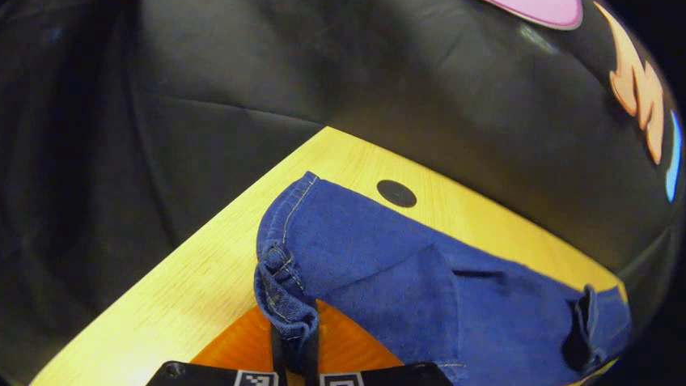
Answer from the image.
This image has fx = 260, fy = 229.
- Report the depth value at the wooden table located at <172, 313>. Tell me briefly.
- 12.9cm.
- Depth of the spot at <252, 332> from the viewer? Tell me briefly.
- That's 9.3cm.
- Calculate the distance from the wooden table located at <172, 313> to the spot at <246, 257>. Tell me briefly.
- It's about 7.6cm.
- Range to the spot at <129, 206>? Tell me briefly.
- The camera is 40.5cm from the spot at <129, 206>.
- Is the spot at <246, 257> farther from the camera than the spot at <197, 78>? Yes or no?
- no
